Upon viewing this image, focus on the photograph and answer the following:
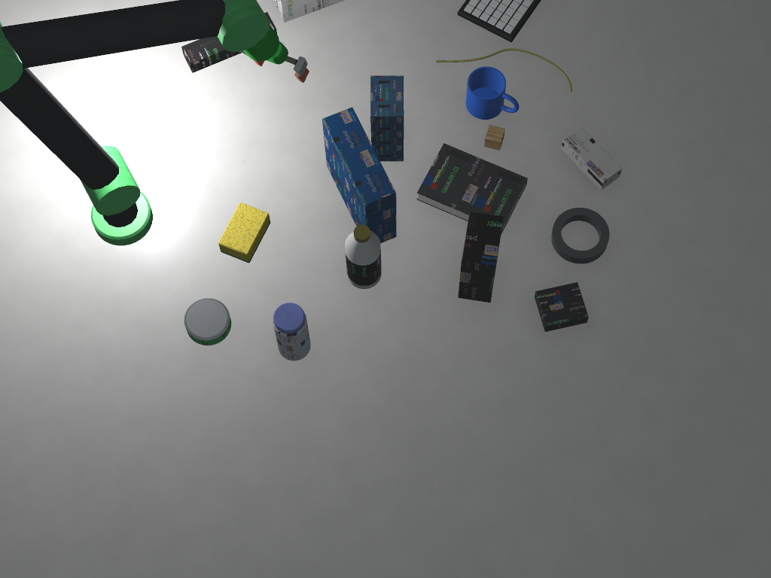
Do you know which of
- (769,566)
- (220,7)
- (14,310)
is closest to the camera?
(220,7)

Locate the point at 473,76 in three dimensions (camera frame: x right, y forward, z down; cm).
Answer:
(17.6, 278.8, -42.3)

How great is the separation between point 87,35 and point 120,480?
0.818 m

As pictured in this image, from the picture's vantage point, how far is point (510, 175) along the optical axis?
273.3 centimetres

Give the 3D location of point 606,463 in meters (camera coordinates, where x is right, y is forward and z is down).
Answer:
(0.398, 2.525, 0.315)

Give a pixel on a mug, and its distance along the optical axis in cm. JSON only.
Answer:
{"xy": [488, 93], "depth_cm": 283.7}

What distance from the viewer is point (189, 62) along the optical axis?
2.839 metres

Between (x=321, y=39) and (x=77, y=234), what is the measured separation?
644 mm

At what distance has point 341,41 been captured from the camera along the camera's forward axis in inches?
114.03

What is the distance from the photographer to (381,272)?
2.672 meters

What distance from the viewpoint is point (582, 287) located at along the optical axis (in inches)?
104.96

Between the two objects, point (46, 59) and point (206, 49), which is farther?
point (206, 49)

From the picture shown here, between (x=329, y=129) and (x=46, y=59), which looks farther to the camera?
(x=329, y=129)

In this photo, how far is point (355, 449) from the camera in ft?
8.337

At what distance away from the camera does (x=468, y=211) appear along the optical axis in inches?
106.40

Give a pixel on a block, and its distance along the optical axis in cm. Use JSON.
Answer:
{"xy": [494, 137], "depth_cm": 276.4}

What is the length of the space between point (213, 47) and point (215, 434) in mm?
814

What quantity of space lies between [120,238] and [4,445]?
0.443 metres

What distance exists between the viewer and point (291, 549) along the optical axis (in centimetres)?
246.8
